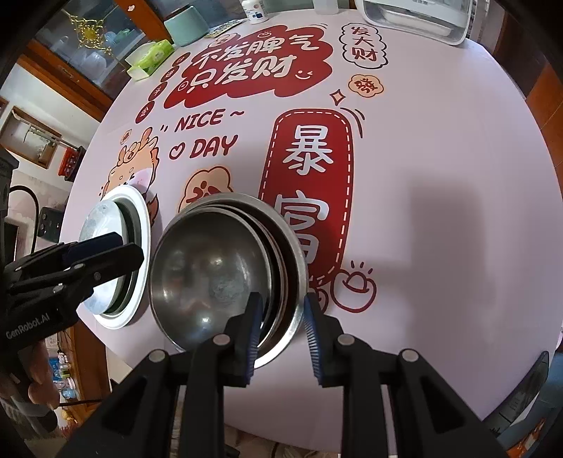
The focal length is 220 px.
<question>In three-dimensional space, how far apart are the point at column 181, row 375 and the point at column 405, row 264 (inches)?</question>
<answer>7.7</answer>
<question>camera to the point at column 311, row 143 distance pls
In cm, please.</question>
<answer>22.3</answer>
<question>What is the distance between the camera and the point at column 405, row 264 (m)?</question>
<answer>0.178</answer>
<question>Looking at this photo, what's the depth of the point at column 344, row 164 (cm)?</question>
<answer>20.9</answer>
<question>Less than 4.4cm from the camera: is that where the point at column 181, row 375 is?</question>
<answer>Nope.</answer>
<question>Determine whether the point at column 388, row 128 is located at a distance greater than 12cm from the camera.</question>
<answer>Yep.</answer>
